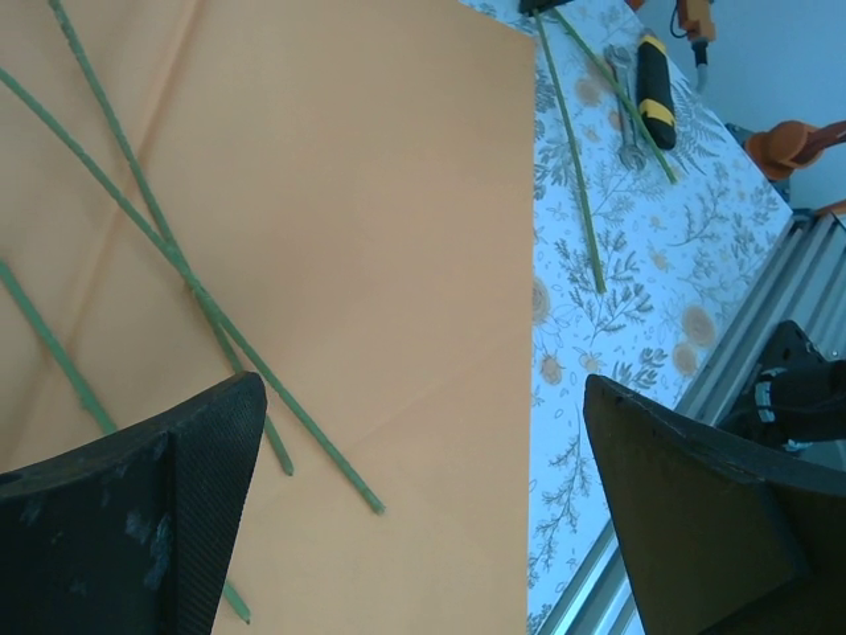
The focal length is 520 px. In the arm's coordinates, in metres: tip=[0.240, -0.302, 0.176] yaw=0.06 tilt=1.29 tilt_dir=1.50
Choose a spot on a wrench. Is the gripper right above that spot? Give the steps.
Wrench: pixel (632, 158)
Spot straight below the gripper: (307, 454)
Offset right in the picture ≈ 0.280 m
Offset up in the picture ≈ 0.289 m
Picture right, in the arm's axes = (cos(yaw), sin(yaw)) = (cos(0.06), sin(0.06)) = (0.998, 0.060)
Picture up, in the arm's axes = (-sin(yaw), cos(yaw)) = (-0.060, 0.998)
Move = offset right × picture right + offset up × picture up = 0.280 × (0.998, 0.060) + 0.289 × (-0.060, 0.998) = (0.262, 0.305) m
New position = tip + move = (0.240, -0.302) + (0.262, 0.305) = (0.502, 0.003) m
Distance to move = √(0.262² + 0.305²) = 0.402 m
Lined up (within 0.02 m)? 0.402 ≥ 0.02, so no
